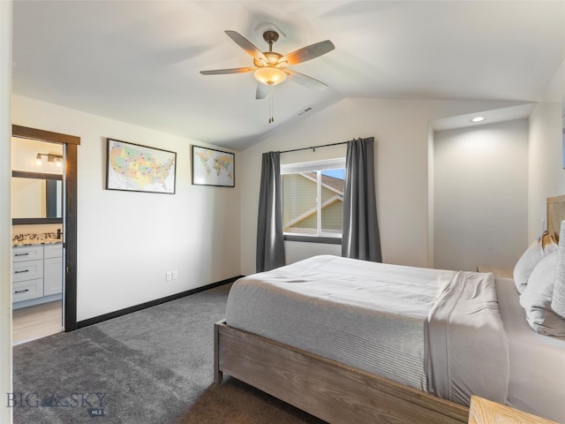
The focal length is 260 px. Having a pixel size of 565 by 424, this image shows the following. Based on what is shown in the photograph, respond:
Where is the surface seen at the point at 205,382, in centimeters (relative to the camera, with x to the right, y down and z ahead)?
(-56, 125, 189)

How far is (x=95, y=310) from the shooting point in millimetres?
2842

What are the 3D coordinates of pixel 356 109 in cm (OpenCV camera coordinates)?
(100, -139, 351)

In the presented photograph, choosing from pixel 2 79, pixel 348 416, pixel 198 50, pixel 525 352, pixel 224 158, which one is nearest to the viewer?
pixel 2 79

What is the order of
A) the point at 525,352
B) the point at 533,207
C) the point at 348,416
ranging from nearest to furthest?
the point at 525,352
the point at 348,416
the point at 533,207

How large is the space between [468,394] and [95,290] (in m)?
3.33

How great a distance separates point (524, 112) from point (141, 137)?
4.35 metres

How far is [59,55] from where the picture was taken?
6.44 ft

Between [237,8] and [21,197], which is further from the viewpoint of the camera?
[21,197]

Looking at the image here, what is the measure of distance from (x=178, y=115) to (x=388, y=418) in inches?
131

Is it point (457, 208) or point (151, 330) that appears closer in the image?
point (151, 330)

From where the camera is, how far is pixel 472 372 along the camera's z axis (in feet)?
3.54

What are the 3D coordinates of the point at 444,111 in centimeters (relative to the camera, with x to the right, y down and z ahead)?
(182, -113, 291)

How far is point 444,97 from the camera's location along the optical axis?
9.39 feet

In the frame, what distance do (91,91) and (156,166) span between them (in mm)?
1099

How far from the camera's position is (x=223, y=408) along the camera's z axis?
5.42ft

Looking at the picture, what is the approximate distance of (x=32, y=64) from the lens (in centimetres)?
201

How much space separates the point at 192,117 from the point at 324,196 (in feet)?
7.04

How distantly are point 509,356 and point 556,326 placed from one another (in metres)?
0.26

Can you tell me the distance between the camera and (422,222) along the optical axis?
3053 millimetres

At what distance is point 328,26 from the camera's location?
1916 mm

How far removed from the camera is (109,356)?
2209 millimetres

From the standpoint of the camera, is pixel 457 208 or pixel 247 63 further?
pixel 457 208
